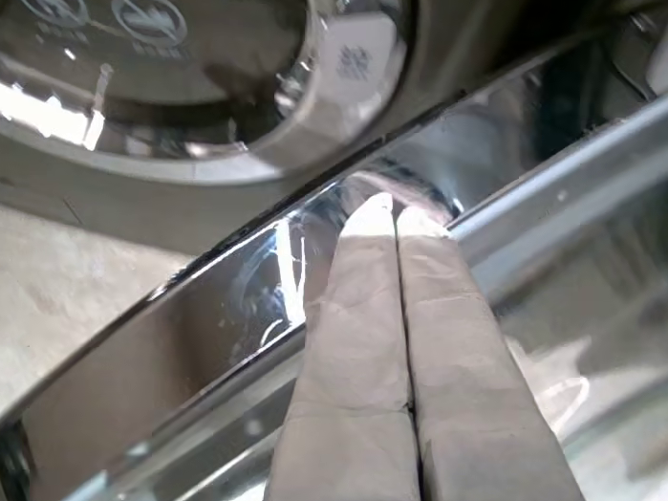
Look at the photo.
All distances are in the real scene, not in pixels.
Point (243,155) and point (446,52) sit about 9.5in from each other.
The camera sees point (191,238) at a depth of 35.8in.
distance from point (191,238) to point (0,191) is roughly 11.5in
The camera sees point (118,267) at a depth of 38.2in.
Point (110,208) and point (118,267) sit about 5.2in from each other.
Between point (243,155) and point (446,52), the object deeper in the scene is point (243,155).
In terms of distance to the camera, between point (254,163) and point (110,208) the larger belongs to point (110,208).
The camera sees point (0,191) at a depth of 36.2in.
